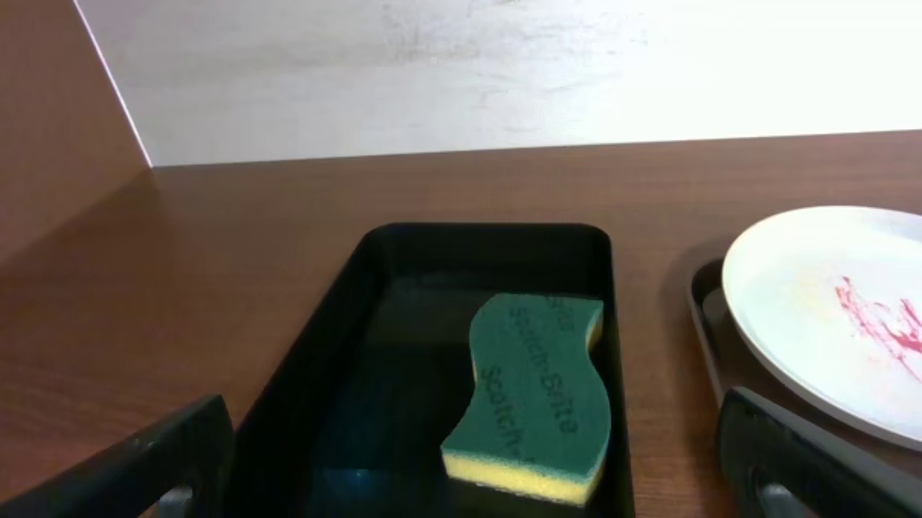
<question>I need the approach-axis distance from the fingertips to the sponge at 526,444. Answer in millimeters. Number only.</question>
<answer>89</answer>
